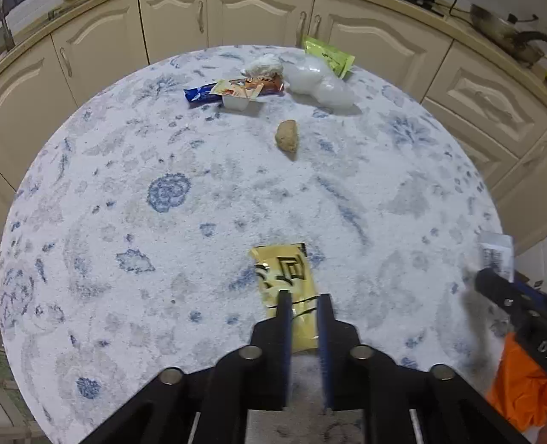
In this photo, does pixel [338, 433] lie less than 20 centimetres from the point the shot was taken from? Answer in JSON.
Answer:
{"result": true}
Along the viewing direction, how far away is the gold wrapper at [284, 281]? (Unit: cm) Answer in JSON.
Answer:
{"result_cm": 15.1}
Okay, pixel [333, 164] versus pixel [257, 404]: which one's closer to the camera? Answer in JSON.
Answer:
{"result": "pixel [257, 404]"}
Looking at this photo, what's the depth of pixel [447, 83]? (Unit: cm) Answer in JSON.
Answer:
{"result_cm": 56.7}
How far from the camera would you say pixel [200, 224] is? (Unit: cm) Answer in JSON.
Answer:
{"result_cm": 20.7}
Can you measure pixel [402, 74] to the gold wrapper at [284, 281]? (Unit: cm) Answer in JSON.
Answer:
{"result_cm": 77.1}
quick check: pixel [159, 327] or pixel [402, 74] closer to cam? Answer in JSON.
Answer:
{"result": "pixel [159, 327]"}
